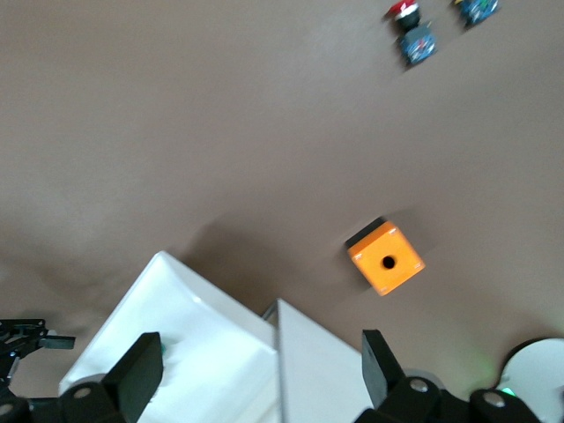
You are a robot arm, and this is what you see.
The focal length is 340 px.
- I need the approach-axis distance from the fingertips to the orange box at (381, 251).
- ~0.307 m
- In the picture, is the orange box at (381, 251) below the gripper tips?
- no
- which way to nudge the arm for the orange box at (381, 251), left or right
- right
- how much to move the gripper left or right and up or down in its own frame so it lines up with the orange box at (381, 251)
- right: 0.148 m / down: 0.030 m
